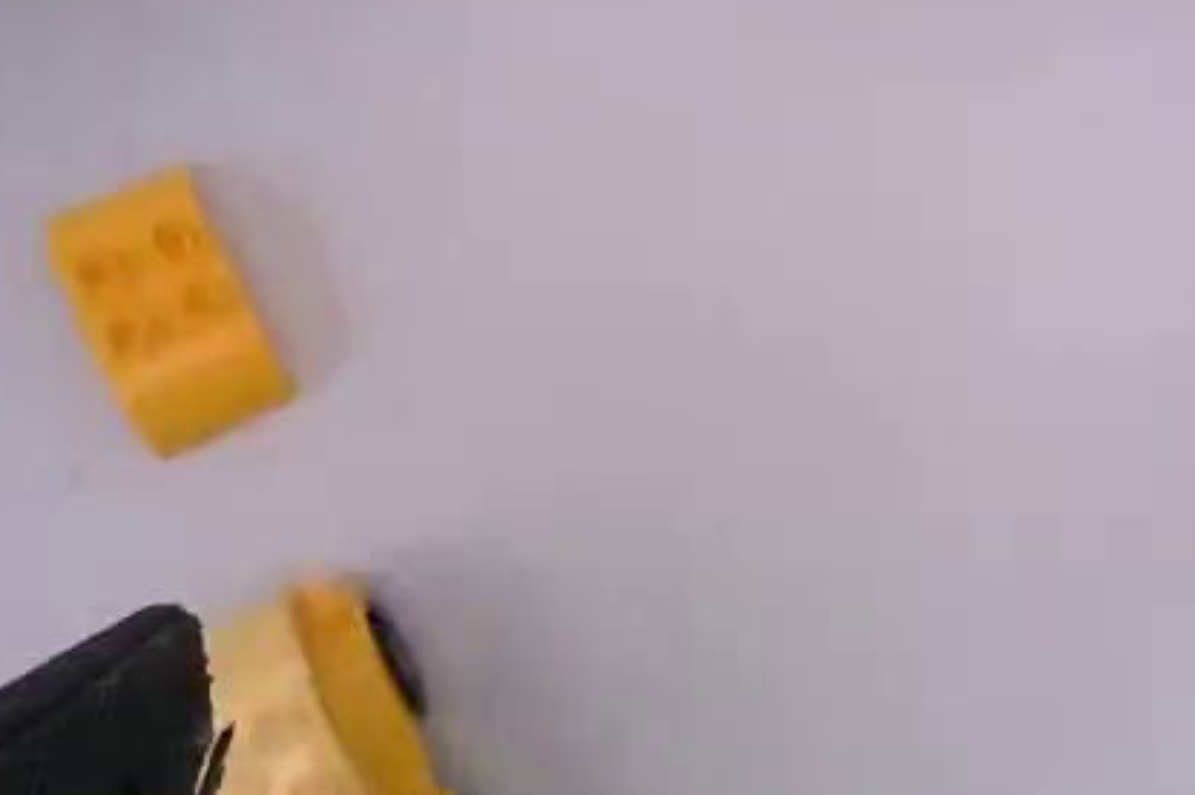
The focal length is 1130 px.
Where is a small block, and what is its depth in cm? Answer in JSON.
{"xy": [173, 308], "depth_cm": 24.1}
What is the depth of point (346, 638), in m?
0.224
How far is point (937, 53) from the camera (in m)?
0.319
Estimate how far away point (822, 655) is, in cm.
26.8
